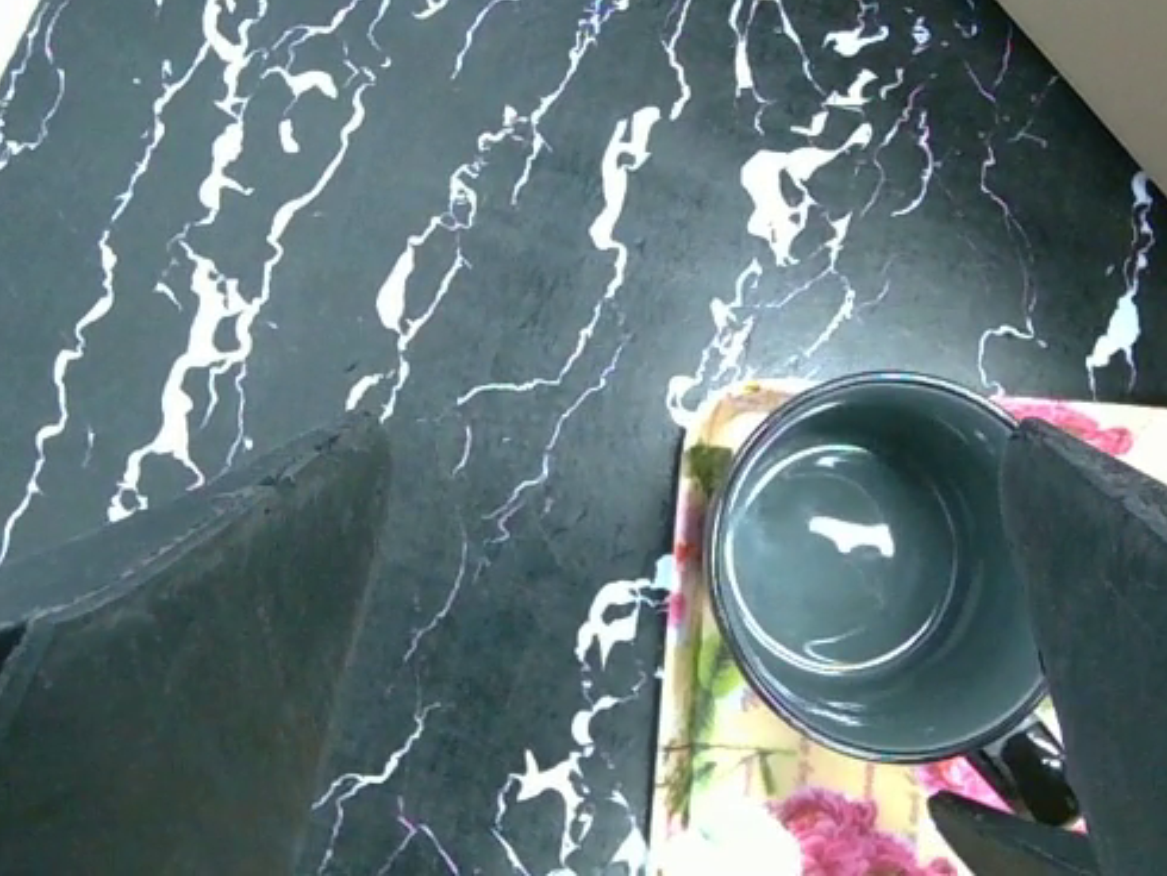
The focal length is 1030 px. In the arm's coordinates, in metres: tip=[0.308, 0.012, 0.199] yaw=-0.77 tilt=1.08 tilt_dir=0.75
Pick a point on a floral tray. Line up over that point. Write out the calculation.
Floral tray: pixel (768, 805)
Where the gripper would land: (647, 487)
Error right in the picture ≈ 0.037 m
Error up in the picture ≈ -0.095 m
Picture right, in the arm's axes = (cos(yaw), sin(yaw)) = (cos(-0.77), sin(-0.77)) = (0.718, -0.696)
Picture up, in the arm's axes = (-sin(yaw), cos(yaw)) = (0.696, 0.718)
Move = error right × picture right + error up × picture up = 0.037 × (0.718, -0.696) + (-0.095) × (0.696, 0.718) = (-0.040, -0.094) m
Goal = tip + move = (0.308, 0.012) + (-0.040, -0.094) = (0.268, -0.082) m
Distance to move = √((-0.040)² + (-0.094)²) = 0.102 m
Lined up to begin with (within 0.02 m)? 0.102 ≥ 0.02, so no
